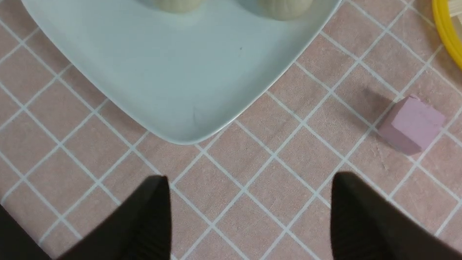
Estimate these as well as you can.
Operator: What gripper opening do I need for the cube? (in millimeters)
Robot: 41
